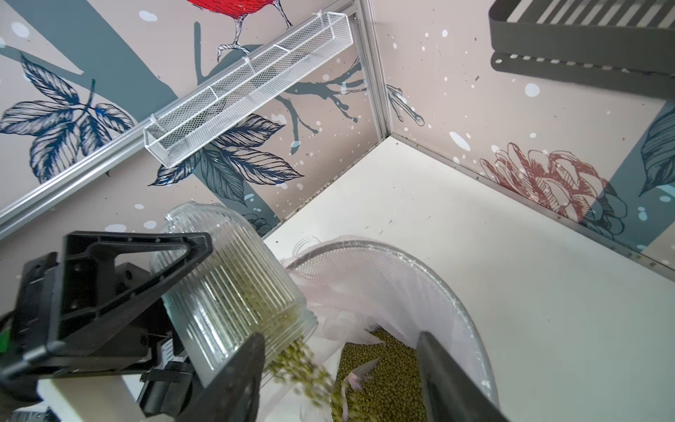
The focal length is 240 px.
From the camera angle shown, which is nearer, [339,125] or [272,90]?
[272,90]

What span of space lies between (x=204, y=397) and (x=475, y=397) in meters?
0.073

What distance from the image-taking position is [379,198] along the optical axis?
2.116 feet

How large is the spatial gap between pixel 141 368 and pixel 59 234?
1.749ft

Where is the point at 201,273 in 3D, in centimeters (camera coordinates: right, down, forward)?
(-9.4, 4.2, 16.2)

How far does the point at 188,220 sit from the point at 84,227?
537 millimetres

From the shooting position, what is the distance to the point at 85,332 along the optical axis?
12.2cm

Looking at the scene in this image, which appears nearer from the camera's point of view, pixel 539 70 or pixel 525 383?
pixel 539 70

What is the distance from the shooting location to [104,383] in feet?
0.498

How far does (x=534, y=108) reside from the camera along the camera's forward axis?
0.427 m

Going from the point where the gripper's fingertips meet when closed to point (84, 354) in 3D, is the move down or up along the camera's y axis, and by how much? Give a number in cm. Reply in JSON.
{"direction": "down", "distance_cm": 2.3}

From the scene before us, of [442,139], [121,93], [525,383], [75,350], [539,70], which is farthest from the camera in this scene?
[442,139]

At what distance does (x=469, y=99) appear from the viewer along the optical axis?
51.8cm

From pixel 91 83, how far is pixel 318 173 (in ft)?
1.732

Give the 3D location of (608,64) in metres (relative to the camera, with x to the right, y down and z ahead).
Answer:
(0.230, -0.114, 0.200)

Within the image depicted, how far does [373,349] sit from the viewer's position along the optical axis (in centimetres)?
41.9

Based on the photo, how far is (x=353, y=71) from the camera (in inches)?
26.49

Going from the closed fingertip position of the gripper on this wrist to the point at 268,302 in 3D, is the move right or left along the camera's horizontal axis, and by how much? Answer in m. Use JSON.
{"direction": "left", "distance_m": 0.048}

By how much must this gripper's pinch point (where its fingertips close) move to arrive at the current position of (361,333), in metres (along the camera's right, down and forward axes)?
(0.037, 0.142, 0.296)

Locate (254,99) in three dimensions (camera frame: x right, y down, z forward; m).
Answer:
(-0.173, -0.210, 0.488)

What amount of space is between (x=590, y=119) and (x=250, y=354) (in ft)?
1.790

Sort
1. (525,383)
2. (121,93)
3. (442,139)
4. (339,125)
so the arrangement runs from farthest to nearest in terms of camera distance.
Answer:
(339,125), (442,139), (121,93), (525,383)

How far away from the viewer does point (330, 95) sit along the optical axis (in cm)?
67.2

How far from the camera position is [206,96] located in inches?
18.75

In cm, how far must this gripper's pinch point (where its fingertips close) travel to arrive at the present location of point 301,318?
8.2

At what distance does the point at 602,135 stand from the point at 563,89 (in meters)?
0.089

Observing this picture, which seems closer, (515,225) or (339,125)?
(515,225)
